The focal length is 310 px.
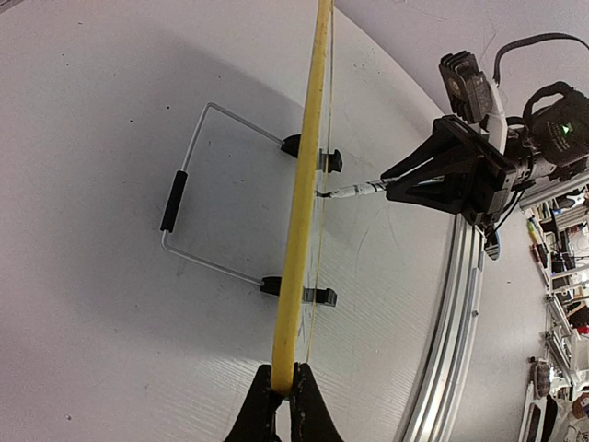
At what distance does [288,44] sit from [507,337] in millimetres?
649

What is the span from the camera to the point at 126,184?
0.249 meters

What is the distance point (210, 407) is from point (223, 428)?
23mm

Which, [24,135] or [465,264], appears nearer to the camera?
[24,135]

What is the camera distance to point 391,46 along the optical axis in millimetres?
602

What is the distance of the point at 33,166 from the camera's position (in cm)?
20.8

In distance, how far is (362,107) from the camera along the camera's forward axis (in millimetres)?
459

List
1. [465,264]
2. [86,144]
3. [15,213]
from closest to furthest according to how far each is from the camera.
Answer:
[15,213] < [86,144] < [465,264]

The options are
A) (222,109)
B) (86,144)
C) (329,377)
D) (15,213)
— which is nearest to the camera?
(15,213)

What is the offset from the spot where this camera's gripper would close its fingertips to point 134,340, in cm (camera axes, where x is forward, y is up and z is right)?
(11.9, -4.6, -11.9)

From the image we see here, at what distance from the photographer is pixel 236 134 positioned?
1.067 feet

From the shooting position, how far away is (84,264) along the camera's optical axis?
0.692 ft

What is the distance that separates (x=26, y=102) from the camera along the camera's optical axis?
216 millimetres

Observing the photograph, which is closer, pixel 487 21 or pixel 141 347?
pixel 141 347

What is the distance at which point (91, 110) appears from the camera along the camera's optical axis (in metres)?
0.250

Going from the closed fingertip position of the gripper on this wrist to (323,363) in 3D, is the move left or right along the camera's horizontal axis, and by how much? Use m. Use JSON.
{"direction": "right", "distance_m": 0.036}

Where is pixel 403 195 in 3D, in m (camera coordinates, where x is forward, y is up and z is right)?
(0.253, 0.017, 0.099)

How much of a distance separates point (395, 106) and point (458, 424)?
531 mm

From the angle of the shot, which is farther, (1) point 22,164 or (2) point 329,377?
(2) point 329,377

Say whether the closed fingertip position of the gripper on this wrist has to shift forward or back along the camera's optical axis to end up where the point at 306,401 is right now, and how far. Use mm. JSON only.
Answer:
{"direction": "back", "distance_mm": 24}

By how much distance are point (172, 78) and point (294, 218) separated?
29.7cm

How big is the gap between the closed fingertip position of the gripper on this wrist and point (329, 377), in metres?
0.222

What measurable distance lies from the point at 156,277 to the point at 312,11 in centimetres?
53.0

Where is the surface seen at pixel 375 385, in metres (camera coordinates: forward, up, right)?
(0.305, -0.189, 0.098)

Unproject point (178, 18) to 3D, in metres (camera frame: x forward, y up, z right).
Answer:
(0.339, 0.258, -0.142)

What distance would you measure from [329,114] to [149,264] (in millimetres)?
301

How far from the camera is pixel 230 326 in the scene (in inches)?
10.05
